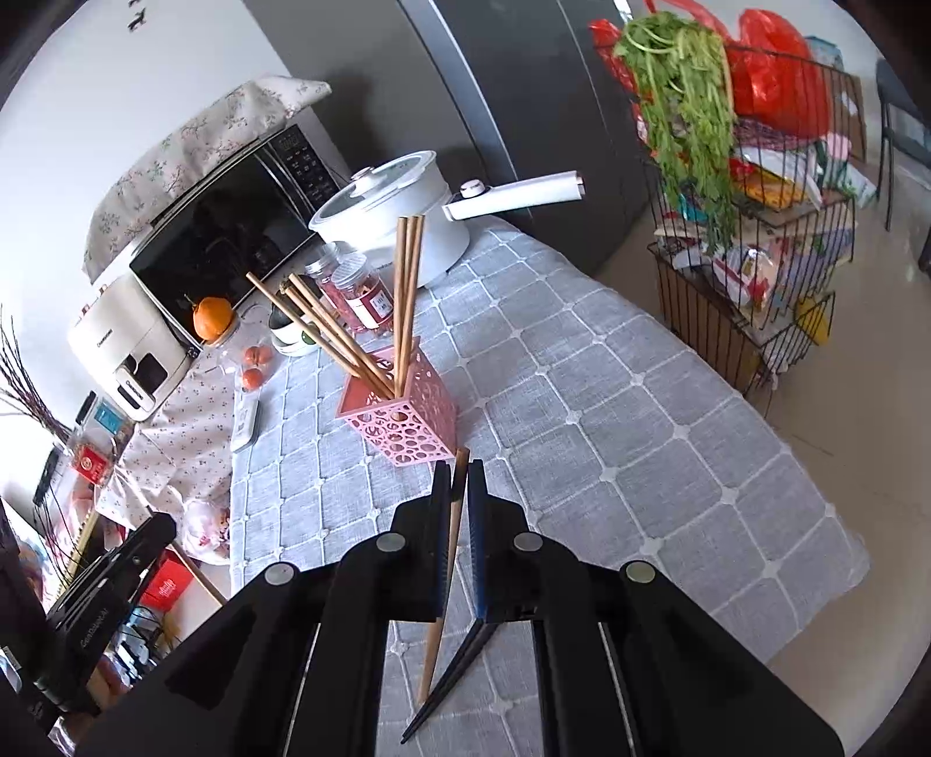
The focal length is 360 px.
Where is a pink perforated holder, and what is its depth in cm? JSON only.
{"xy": [415, 427], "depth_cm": 31.1}
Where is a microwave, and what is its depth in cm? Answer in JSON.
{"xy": [244, 219], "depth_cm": 57.0}
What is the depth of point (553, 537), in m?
0.256
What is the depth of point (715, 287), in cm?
42.8
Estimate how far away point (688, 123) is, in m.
0.220
